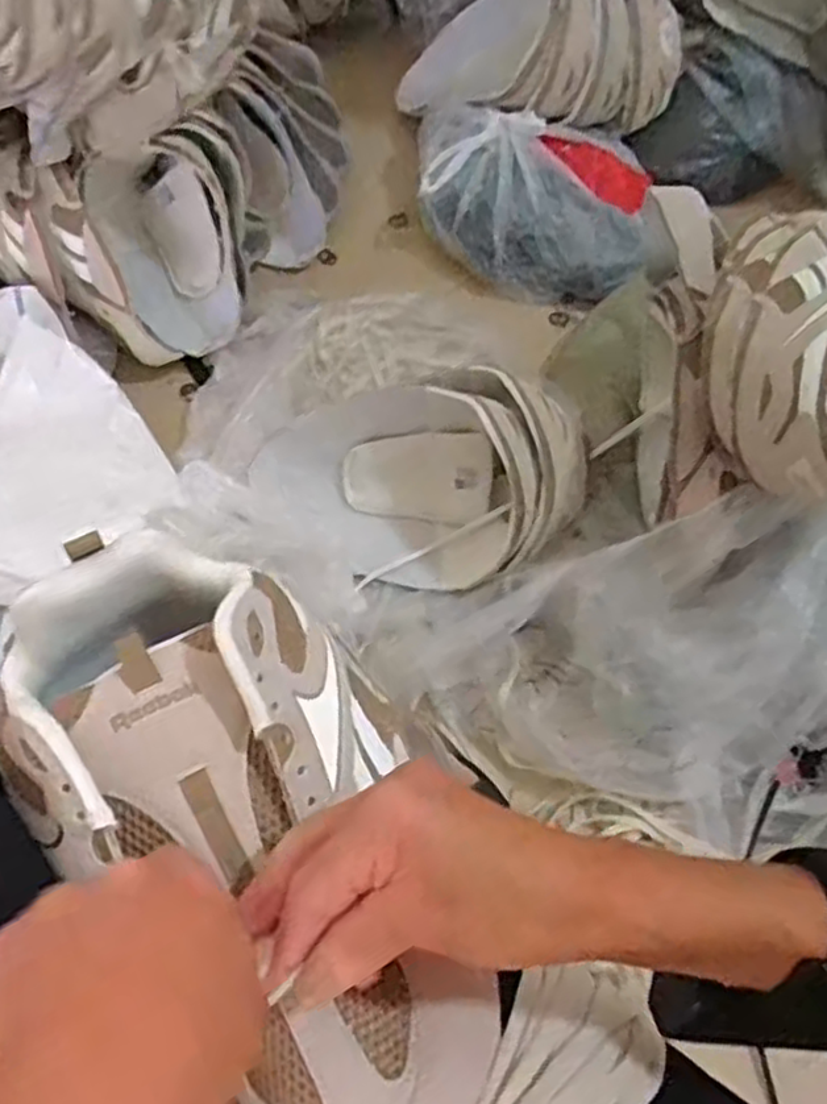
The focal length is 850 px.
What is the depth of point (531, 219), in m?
0.883
